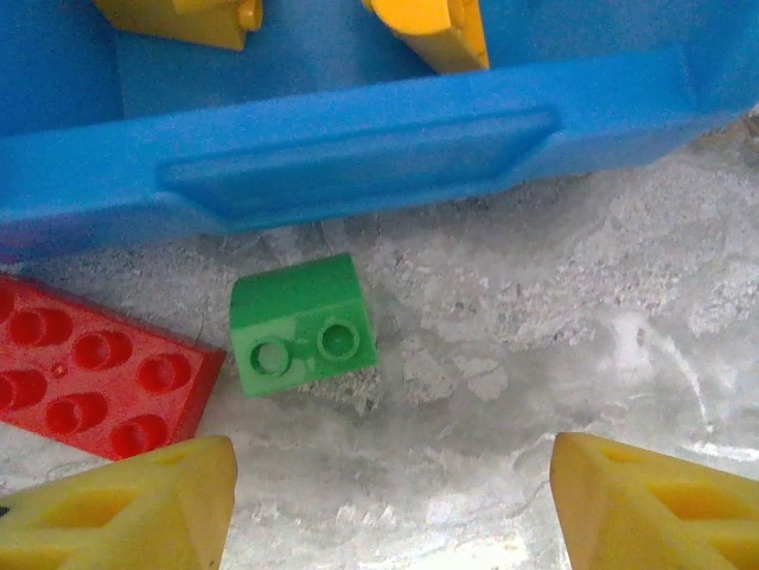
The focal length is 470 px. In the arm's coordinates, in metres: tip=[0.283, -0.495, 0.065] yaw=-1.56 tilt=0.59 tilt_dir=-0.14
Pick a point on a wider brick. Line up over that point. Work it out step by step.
Wider brick: at (95, 380)
Spot straight below the gripper: (377, 427)
Error right in the picture ≈ -0.071 m
Error up in the picture ≈ 0.014 m
Picture right, in the arm's axes = (cos(yaw), sin(yaw)) = (cos(-1.56), sin(-1.56)) = (0.011, -1.000)
Picture up, in the arm's axes = (-sin(yaw), cos(yaw)) = (1.000, 0.011)
Move = error right * picture right + error up * picture up = -0.071 * (0.011, -1.000) + 0.014 * (1.000, 0.011) = (0.013, 0.071) m
Target = tip + move = (0.283, -0.495) + (0.013, 0.071) = (0.296, -0.424) m
Length of the move = sqrt(0.013^2 + 0.071^2) = 0.072 m
Lined up before the move (within 0.02 m)? 0.072 >= 0.02, so no
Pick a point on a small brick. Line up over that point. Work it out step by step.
Small brick: at (301, 328)
Spot straight below the gripper: (377, 427)
Error right in the picture ≈ -0.020 m
Error up in the picture ≈ 0.026 m
Picture right, in the arm's axes = (cos(yaw), sin(yaw)) = (cos(-1.56), sin(-1.56)) = (0.011, -1.000)
Picture up, in the arm's axes = (-sin(yaw), cos(yaw)) = (1.000, 0.011)
Move = error right * picture right + error up * picture up = -0.020 * (0.011, -1.000) + 0.026 * (1.000, 0.011) = (0.026, 0.020) m
Target = tip + move = (0.283, -0.495) + (0.026, 0.020) = (0.309, -0.475) m
Length of the move = sqrt(0.026^2 + 0.020^2) = 0.033 m
Lined up before the move (within 0.02 m)? 0.033 >= 0.02, so no
